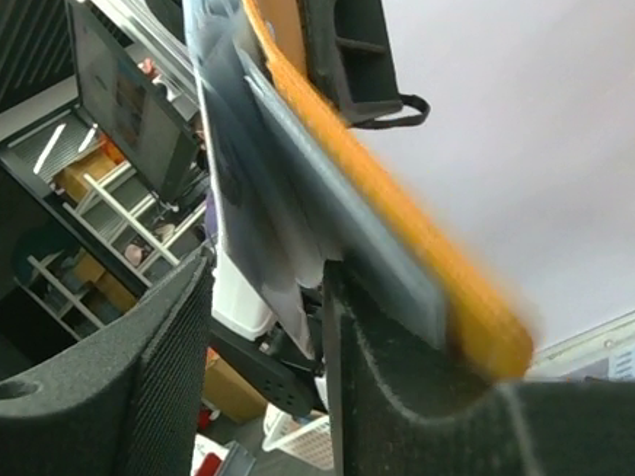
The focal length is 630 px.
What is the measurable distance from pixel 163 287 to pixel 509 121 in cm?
60.0

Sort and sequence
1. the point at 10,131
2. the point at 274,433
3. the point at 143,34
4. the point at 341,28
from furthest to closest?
the point at 10,131 → the point at 274,433 → the point at 143,34 → the point at 341,28

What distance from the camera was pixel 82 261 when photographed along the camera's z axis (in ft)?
14.668

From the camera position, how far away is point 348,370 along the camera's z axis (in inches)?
3.32

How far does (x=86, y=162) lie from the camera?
171.63 inches

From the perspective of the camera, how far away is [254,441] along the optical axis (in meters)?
3.881

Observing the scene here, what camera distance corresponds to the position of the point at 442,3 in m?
0.614

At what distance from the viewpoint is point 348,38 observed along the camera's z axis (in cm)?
21.5

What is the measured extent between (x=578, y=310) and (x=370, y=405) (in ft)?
2.480

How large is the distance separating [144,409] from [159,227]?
455.9 centimetres

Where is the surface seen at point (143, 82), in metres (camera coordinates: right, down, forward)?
(-0.178, -0.159, 0.623)

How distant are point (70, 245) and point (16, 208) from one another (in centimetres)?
50.6

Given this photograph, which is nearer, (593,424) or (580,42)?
(593,424)

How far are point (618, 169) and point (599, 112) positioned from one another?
0.066 meters

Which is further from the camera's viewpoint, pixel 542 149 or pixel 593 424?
pixel 542 149

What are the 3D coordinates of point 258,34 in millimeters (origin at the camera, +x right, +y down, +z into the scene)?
(-12, -40, 119)

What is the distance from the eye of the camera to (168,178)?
0.800 m

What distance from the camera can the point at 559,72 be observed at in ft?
2.000

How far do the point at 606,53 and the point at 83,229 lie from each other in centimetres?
424.8

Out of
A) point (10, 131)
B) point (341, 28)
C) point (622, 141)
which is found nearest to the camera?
point (341, 28)

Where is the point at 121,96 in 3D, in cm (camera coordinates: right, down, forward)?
(-22.9, -16.5, 71.1)

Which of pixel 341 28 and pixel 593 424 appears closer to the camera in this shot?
pixel 593 424

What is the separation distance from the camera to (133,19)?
0.737m
